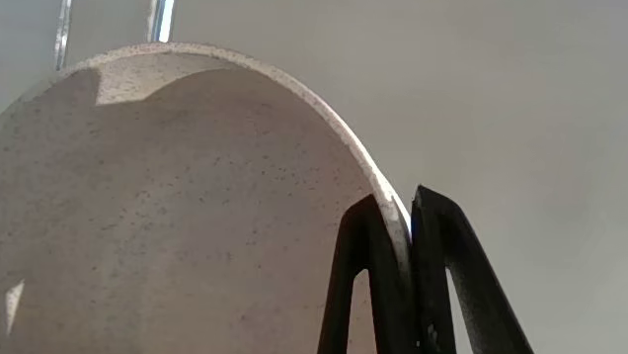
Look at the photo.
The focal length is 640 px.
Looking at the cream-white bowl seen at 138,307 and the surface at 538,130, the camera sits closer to the cream-white bowl seen at 138,307.
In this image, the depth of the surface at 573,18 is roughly 25.2 centimeters.
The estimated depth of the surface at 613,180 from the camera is 25.2 centimeters.
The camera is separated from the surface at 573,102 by 25.4 centimeters.
